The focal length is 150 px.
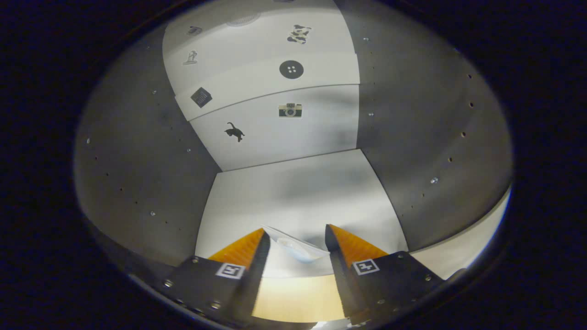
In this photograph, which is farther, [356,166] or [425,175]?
[356,166]

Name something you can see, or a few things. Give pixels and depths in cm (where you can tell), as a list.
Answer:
- cat (235, 131): 27.4 cm
- small white dish (298, 247)

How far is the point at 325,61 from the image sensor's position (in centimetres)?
18.1

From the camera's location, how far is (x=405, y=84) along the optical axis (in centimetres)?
10.2

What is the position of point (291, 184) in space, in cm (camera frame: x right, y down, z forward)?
(-1.1, 2.8, 27.4)

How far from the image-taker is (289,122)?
0.269 m

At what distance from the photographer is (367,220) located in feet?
0.637

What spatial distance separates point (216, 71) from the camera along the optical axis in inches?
6.83

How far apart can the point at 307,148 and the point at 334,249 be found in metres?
0.247

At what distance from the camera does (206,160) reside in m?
0.295

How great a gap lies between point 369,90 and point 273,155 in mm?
244

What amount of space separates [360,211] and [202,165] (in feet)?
1.054

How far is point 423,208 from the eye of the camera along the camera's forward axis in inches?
4.74

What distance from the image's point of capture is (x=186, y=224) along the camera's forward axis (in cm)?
19.6

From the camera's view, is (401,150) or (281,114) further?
(281,114)

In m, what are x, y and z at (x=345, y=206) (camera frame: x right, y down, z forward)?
(0.074, 0.063, 0.220)

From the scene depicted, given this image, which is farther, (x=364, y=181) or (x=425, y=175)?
(x=364, y=181)

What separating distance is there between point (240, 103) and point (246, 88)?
0.113ft
